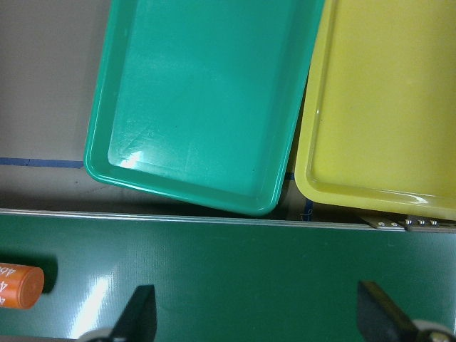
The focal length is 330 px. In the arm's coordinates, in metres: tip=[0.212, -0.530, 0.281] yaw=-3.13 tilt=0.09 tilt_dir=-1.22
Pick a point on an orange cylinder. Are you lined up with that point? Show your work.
Orange cylinder: pixel (21, 281)
Going straight down, the gripper lands at: (246, 212)
Error right in the picture ≈ -0.237 m
Error up in the picture ≈ -0.056 m
Picture right, in the arm's axes = (cos(yaw), sin(yaw)) = (cos(-3.13), sin(-3.13)) = (-1.000, -0.012)
Picture up, in the arm's axes = (-sin(yaw), cos(yaw)) = (0.012, -1.000)
Move = error right × picture right + error up × picture up = -0.237 × (-1.000, -0.012) + (-0.056) × (0.012, -1.000) = (0.236, 0.059) m
Target = tip + move = (0.212, -0.530) + (0.236, 0.059) = (0.448, -0.471) m
Length of the move = √(0.236² + 0.059²) = 0.243 m
Lined up (within 0.02 m)? 0.243 ≥ 0.02, so no
